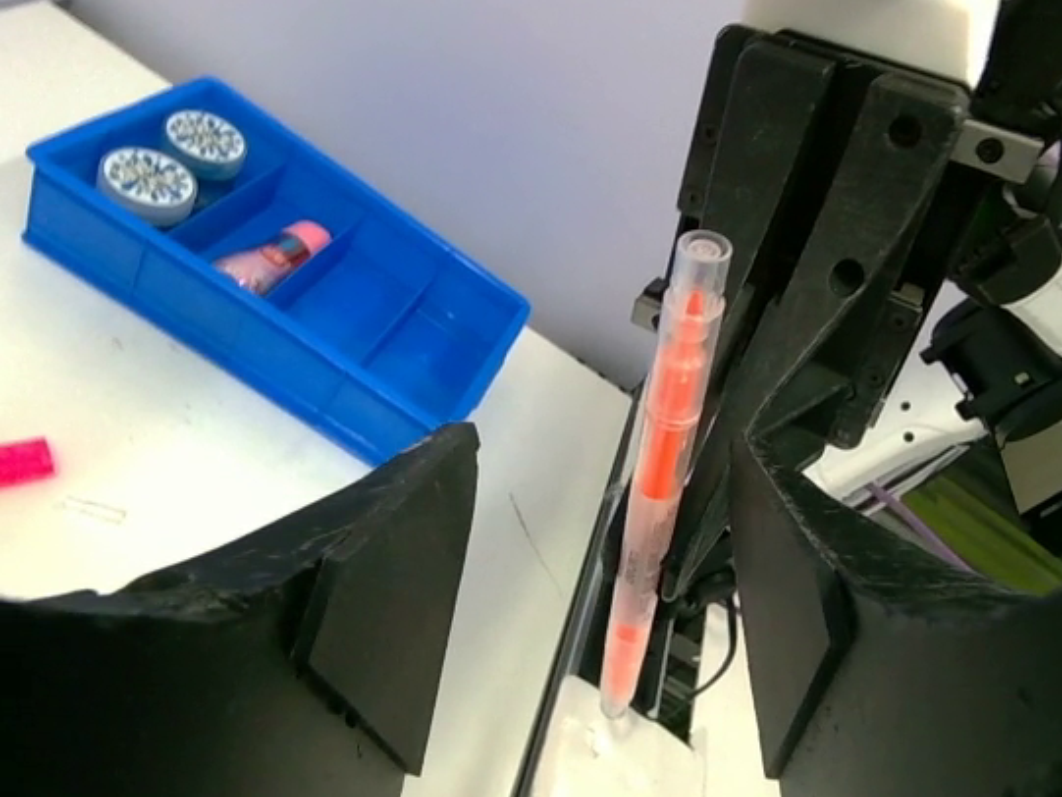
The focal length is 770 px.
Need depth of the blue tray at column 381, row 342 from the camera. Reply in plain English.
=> The blue tray at column 381, row 342 lies at roughly 698mm from the camera.
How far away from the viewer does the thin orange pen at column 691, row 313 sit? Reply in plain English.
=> The thin orange pen at column 691, row 313 appears at a camera distance of 122mm.
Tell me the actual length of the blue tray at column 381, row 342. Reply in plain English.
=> In real life, the blue tray at column 381, row 342 is about 348mm long.
